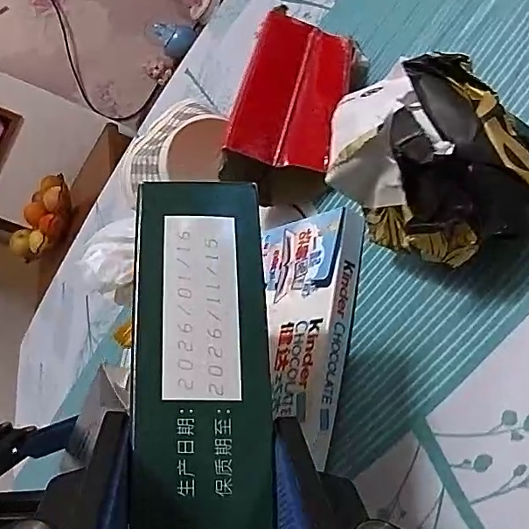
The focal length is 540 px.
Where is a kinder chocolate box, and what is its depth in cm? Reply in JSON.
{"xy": [315, 314], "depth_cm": 20.3}
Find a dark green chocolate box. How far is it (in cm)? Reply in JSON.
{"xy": [201, 367], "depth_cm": 12.1}
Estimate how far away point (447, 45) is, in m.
0.18
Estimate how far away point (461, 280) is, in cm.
15.2
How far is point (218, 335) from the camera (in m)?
0.12
